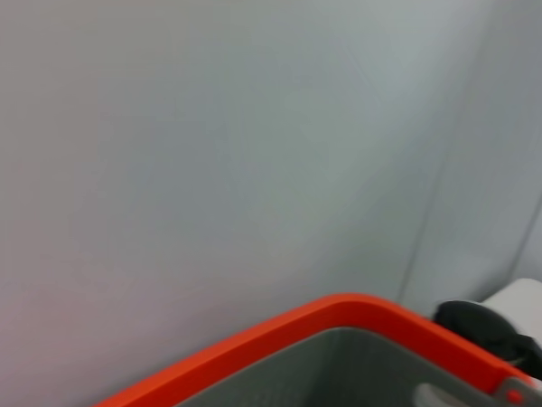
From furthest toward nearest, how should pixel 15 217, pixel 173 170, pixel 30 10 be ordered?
pixel 173 170 → pixel 15 217 → pixel 30 10

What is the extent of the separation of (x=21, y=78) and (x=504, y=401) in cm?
32.2

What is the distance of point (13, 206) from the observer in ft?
0.776

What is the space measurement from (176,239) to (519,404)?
0.230 metres

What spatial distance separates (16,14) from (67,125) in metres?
0.049

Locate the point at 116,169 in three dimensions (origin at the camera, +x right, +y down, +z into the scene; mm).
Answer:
(-74, -16, 263)

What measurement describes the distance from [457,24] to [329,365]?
10.64 inches

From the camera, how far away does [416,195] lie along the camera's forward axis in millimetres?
493

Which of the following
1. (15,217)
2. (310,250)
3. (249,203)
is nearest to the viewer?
(15,217)

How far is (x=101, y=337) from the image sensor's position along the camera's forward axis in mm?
306

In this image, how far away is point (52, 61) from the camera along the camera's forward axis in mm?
222

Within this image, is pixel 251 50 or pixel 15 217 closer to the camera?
pixel 15 217

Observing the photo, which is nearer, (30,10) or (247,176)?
(30,10)

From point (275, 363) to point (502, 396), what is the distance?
142mm

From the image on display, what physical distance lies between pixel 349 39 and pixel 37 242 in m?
0.212

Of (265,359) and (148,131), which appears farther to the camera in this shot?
(265,359)

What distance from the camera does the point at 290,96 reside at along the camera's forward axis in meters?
0.324

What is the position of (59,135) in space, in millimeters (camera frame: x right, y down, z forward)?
(-91, -29, 237)

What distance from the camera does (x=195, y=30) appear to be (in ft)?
0.854

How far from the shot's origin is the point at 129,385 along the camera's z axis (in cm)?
33.9

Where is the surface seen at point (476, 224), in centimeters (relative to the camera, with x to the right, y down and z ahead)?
(23.4, 2.4, 63.5)

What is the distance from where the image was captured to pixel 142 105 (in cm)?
25.8

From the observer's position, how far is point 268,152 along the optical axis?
33.1 cm
